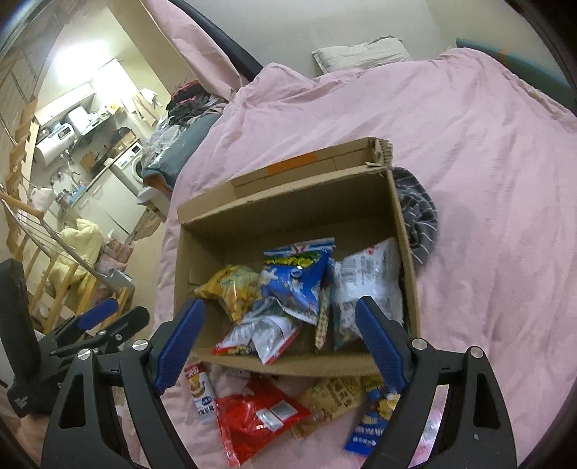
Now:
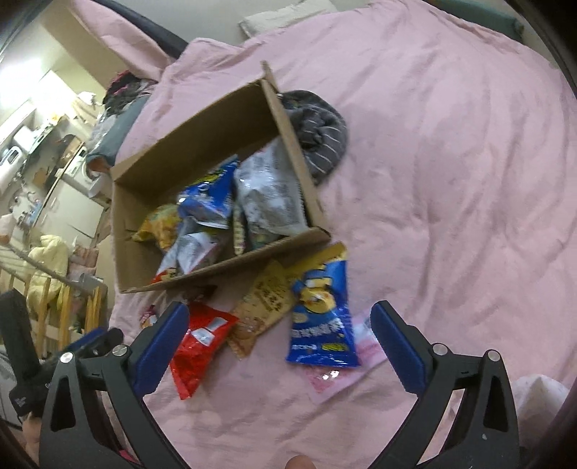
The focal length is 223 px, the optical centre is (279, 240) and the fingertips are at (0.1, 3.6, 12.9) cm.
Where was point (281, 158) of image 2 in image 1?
[390, 267]
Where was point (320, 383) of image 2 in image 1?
out of view
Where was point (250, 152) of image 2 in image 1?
[352, 241]
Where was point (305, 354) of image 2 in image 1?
[364, 447]
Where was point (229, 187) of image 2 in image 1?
[321, 275]
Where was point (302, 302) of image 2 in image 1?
[378, 410]
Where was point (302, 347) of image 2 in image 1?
[362, 441]
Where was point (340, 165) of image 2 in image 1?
[428, 265]
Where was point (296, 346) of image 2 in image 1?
[356, 439]
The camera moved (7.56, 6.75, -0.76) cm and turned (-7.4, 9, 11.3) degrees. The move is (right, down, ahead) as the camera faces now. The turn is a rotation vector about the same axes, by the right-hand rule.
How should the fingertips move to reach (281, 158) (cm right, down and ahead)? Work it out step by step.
Same point in image 1: (390, 267)
Lens distortion: too large to triangulate
Estimated depth ≈ 22.5 cm
Right of the camera ≈ 0.2 cm
Down from the camera ≈ -8.7 cm
Offset = (right, down, depth) - fingertips = (0.2, -8.7, 22.5) - (0.1, 3.6, 12.9) = (0.1, -12.3, 9.6) cm
Between the fingers? no
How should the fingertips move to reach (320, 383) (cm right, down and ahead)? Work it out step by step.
Same point in image 1: out of view, so can't triangulate
Estimated depth ≈ 17.1 cm
Right of the camera ≈ 3.7 cm
Down from the camera ≈ 13.1 cm
Offset = (right, down, depth) - fingertips = (3.7, 13.1, 17.1) - (0.1, 3.6, 12.9) = (3.6, 9.5, 4.2) cm
Between the fingers? no
